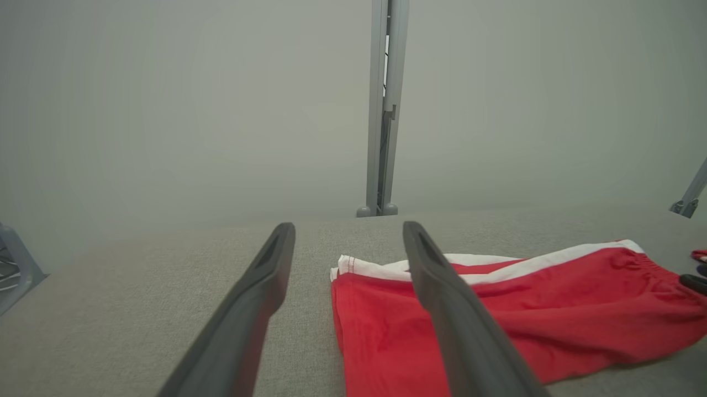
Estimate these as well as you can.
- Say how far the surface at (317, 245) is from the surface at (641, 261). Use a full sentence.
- The 3D distance between the surface at (317, 245) and the surface at (641, 261) comes to 346 mm.
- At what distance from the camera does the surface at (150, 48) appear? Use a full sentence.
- From the lens, the surface at (150, 48) is about 524 mm away.
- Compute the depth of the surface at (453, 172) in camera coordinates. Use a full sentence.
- The surface at (453, 172) lies at roughly 734 mm from the camera.
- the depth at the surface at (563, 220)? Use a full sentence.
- As far as I can tell, the surface at (563, 220) is 438 mm from the camera.
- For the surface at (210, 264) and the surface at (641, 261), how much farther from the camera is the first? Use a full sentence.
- The distance from the camera to the surface at (210, 264) exceeds that to the surface at (641, 261) by 92 mm.
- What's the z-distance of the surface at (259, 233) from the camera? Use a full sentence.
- The range from the camera to the surface at (259, 233) is 409 mm.
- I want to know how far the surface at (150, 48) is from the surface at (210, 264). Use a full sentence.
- The real-world distance between the surface at (150, 48) and the surface at (210, 264) is approximately 491 mm.
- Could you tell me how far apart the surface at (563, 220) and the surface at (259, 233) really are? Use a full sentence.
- The Euclidean distance from the surface at (563, 220) to the surface at (259, 233) measures 486 mm.
